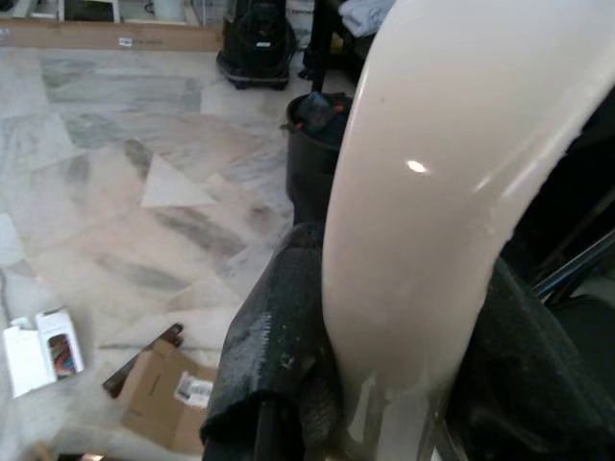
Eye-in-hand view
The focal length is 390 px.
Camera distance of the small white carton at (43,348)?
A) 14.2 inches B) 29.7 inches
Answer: B)
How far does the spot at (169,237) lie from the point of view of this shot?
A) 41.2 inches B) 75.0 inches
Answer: A)
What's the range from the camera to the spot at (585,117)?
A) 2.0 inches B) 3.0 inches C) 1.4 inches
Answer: B)
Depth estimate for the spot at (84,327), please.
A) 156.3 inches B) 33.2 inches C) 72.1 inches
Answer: B)
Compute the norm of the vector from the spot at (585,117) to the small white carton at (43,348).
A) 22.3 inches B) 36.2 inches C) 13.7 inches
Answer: B)
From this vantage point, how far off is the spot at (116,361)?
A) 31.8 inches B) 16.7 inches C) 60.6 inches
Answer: A)
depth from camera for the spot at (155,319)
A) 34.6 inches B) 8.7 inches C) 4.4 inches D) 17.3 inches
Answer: A)
